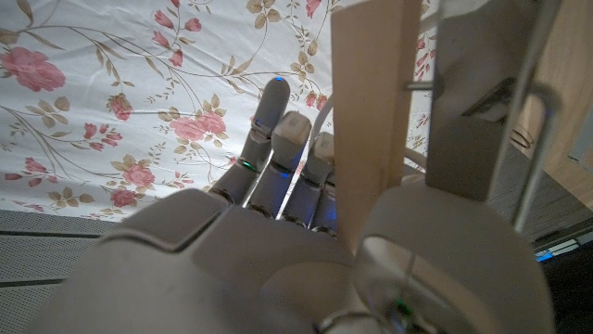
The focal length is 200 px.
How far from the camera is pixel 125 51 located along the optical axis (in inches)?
11.57

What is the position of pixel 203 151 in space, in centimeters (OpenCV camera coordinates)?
(-19.3, -4.1, 43.9)

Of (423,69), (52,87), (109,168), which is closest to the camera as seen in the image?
(52,87)

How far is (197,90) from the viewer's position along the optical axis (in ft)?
1.17

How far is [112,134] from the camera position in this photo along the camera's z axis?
0.36 m

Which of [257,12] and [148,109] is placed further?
[148,109]

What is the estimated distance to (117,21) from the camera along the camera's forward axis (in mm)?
271

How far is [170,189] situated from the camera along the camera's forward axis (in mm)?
477

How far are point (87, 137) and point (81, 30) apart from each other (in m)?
0.17

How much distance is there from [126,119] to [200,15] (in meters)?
0.21

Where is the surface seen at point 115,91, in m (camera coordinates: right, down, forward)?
(-0.280, -0.117, 0.322)

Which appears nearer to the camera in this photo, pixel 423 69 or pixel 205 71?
pixel 205 71

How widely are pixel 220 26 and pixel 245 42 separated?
39mm

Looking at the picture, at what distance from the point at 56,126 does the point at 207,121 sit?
0.740ft

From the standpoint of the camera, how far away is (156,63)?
314 millimetres

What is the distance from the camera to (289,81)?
39.0 centimetres

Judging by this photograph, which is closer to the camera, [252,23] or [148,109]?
[252,23]

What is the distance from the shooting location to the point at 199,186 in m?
0.49

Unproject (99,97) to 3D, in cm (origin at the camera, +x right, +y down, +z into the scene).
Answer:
(-30.5, -10.8, 32.2)

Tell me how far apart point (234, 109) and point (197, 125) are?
7.7 centimetres

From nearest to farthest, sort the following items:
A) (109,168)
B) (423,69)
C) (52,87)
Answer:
(52,87) < (109,168) < (423,69)

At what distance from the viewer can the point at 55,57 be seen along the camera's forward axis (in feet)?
0.91
